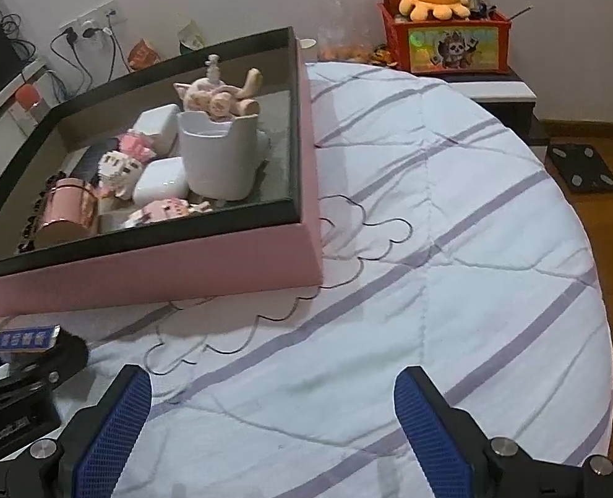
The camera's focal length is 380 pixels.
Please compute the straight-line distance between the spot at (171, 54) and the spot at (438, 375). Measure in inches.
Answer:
49.4
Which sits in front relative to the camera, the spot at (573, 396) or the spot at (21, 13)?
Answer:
spot at (573, 396)
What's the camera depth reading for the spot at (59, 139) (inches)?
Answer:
13.9
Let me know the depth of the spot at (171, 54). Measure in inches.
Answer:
42.4
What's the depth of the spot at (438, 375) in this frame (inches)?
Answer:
6.0
